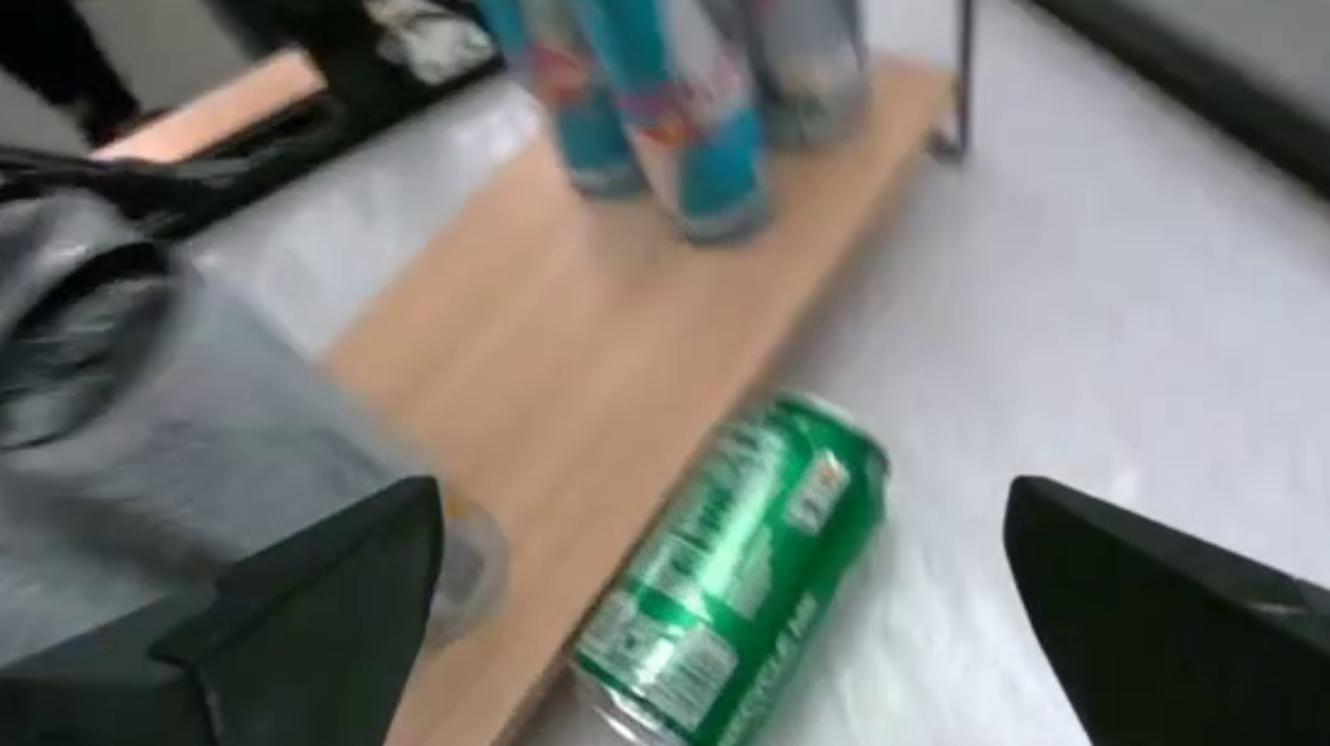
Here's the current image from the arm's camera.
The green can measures 6.1 cm across.
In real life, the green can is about 12.2 cm long.
